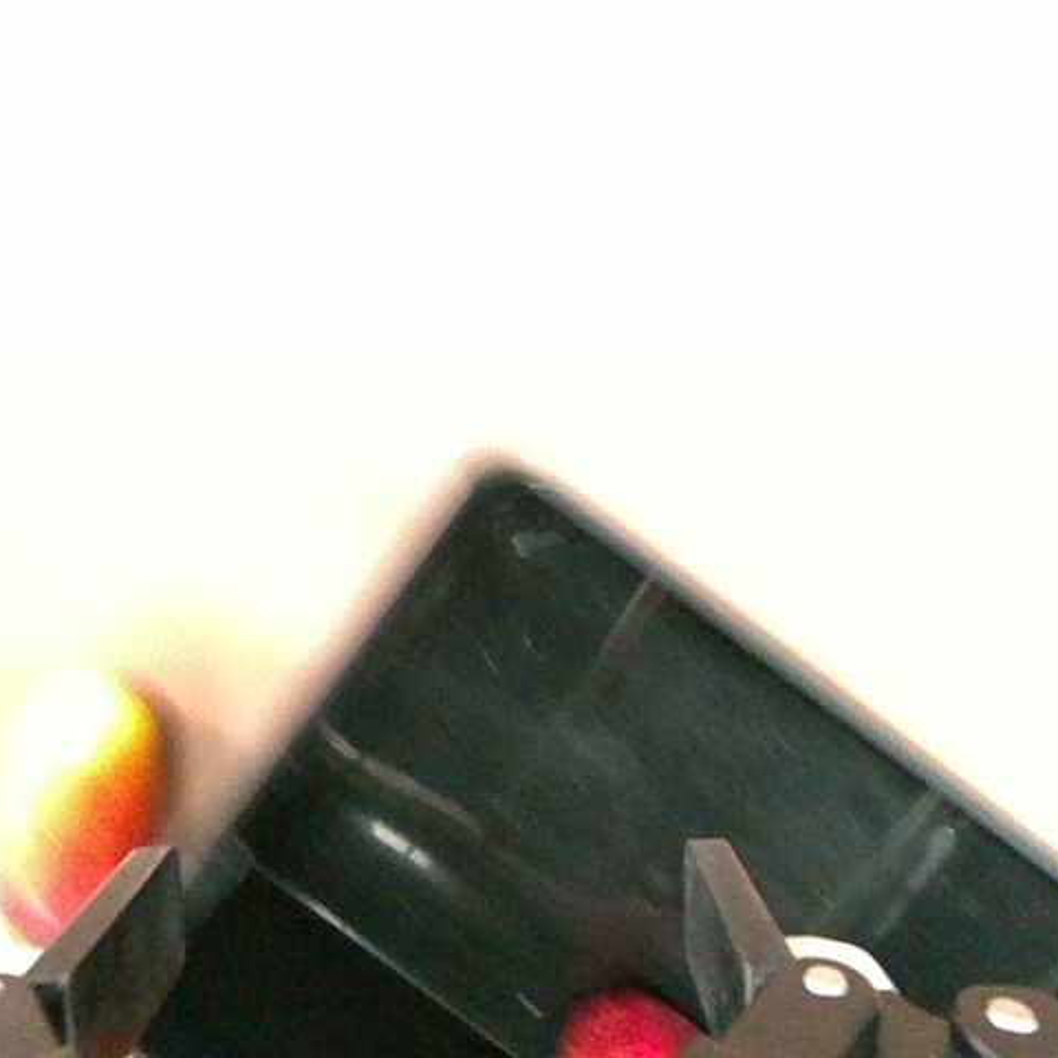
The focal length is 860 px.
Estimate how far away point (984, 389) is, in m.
0.310
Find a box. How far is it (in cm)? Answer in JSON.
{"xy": [662, 664], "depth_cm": 34.3}
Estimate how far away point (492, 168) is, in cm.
31.7
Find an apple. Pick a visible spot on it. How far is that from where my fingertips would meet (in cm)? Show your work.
Where the fingertips would meet: at (438, 861), depth ~ 16.4 cm
Apple: at (627, 1028), depth ~ 35.3 cm
Ahead = object depth - fingertip depth = 35.3 - 16.4 = 18.9 cm
Right of the fingertips ~ 6.7 cm
Down from the fingertips ~ 14.2 cm
Straight-line distance = sqrt(ahead**2 + right**2 + down**2) = sqrt(18.9**2 + 6.7**2 + 14.2**2) = 24.6 cm
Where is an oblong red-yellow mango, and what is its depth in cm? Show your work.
Pixel: (80, 792)
Opposite edges: (1, 803), (161, 817)
Apparent size = sqrt((161 - 1)**2 + (817 - 803)**2) = 161 px
Real size ~ 6.3 cm
Depth = focal length * real size / apparent size = 860 * 6.3 / 161 = 33.7 cm
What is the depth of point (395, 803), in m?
0.369
